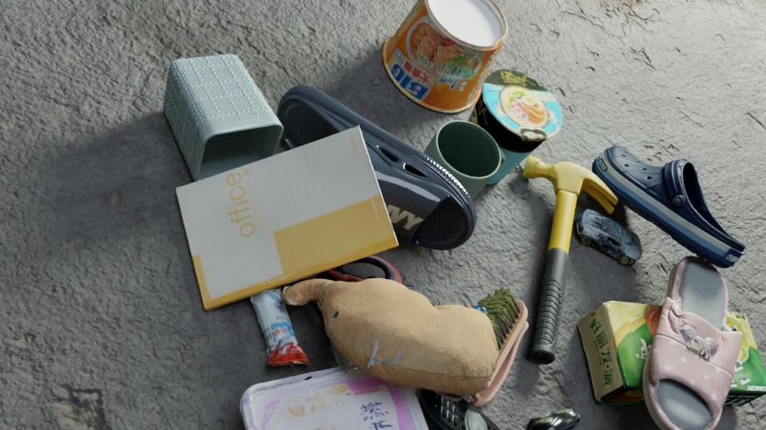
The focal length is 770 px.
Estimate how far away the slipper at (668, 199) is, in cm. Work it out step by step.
Opposite edges: (604, 149), (744, 249)
Real size across the line of sight ≈ 22.9 cm
Apparent size = √((744 − 604)² + (249 − 149)²) = 172 px
Distance from the camera = focal length × real size ÷ apparent size = 770 × 22.9 ÷ 172 = 102.5 cm
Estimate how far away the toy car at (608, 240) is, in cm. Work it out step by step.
Opposite edges: (576, 220), (641, 254)
Real size across the line of sight ≈ 10.1 cm
Apparent size = √((641 − 576)² + (254 − 220)²) = 73 px
Distance from the camera = focal length × real size ÷ apparent size = 770 × 10.1 ÷ 73 = 106.5 cm
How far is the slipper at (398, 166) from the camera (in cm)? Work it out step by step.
Opposite edges: (287, 91), (467, 240)
Real size across the line of sight ≈ 26.3 cm
Apparent size = √((467 − 287)² + (240 − 91)²) = 234 px
Distance from the camera = focal length × real size ÷ apparent size = 770 × 26.3 ÷ 234 = 86.5 cm
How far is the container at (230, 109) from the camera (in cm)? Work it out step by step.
Opposite edges: (194, 57), (241, 166)
Real size across the line of sight ≈ 12.9 cm
Apparent size = √((241 − 194)² + (166 − 57)²) = 119 px
Distance from the camera = focal length × real size ÷ apparent size = 770 × 12.9 ÷ 119 = 83.5 cm
